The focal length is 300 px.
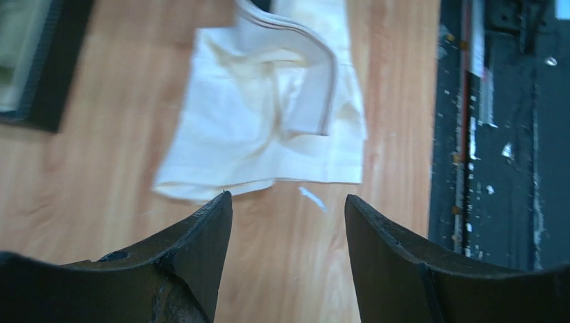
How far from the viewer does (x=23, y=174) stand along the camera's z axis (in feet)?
0.907

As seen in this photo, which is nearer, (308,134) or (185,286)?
(185,286)

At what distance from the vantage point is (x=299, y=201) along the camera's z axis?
27.7 cm

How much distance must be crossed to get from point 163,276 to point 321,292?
0.224 meters

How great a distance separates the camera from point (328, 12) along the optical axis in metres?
0.307

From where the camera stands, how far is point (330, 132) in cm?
28.3

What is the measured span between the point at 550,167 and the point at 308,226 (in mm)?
244

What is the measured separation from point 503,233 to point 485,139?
9.2 centimetres

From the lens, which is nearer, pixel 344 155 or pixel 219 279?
pixel 219 279

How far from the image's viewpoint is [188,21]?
30.5 cm

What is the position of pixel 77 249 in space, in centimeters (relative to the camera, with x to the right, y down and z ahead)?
(-18.5, 7.9, 26.7)

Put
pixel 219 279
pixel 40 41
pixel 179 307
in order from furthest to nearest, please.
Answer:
pixel 40 41, pixel 219 279, pixel 179 307

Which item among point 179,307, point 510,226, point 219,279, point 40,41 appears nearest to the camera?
point 179,307

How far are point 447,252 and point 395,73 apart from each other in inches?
10.04

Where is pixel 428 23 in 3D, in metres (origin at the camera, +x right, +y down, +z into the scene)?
(0.150, -0.145, 0.309)

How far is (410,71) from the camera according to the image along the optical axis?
300 millimetres

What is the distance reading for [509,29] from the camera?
30.5cm

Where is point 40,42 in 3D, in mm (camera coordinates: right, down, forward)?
(-204, -99, 252)

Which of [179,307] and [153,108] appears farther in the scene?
[153,108]

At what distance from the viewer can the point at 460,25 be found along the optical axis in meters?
0.325

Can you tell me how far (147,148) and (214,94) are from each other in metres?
0.081

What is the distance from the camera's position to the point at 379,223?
0.338 feet

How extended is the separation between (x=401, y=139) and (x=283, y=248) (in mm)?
154
